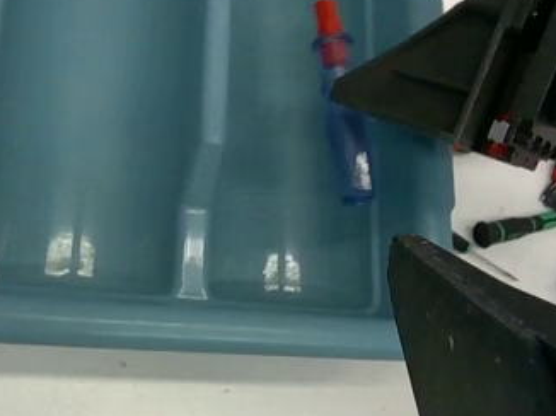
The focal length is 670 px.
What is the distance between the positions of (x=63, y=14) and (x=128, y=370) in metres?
0.214

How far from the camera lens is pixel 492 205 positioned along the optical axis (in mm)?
511

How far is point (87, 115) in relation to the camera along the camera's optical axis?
0.380m

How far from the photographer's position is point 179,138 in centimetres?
36.3

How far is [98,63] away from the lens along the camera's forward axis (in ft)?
1.281

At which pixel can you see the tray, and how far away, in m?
(173, 316), 0.298 m

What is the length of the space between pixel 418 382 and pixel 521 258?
1.333 ft

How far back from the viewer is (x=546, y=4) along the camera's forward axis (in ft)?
0.956

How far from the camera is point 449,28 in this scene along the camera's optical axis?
30.8cm

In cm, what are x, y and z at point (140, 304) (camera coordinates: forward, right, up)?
(29.7, -6.2, -4.3)

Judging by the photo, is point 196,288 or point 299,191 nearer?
point 196,288

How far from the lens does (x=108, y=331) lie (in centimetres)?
28.5

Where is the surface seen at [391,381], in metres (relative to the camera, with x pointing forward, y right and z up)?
(0.444, 0.072, -0.111)

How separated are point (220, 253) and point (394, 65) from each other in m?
0.144

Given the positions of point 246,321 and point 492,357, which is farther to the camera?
point 246,321

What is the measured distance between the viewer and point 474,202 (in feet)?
1.656

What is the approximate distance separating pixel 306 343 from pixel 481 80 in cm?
14.3

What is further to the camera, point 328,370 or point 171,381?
point 328,370
